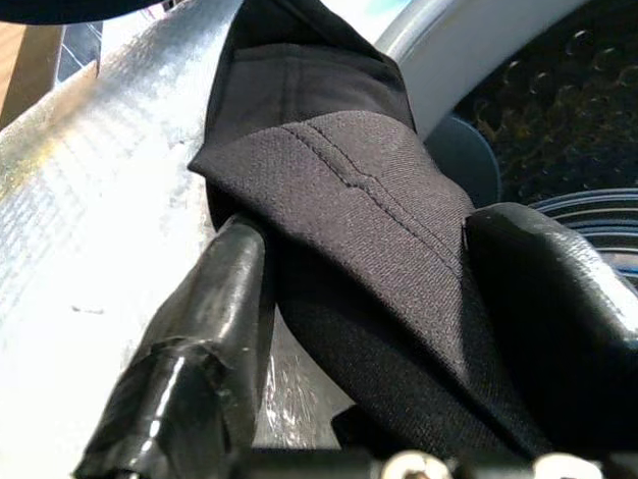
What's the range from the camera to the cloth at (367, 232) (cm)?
In camera coordinates, the cloth at (367, 232) has a depth of 8.5 cm.

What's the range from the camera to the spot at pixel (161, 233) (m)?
Measured from the camera, the spot at pixel (161, 233) is 0.155 m away.

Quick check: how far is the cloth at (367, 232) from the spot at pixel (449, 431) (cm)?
A string stretched from the cloth at (367, 232) to the spot at pixel (449, 431) would measure 3.9 cm.

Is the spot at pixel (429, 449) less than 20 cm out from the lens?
Yes.

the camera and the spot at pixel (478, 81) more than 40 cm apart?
No.

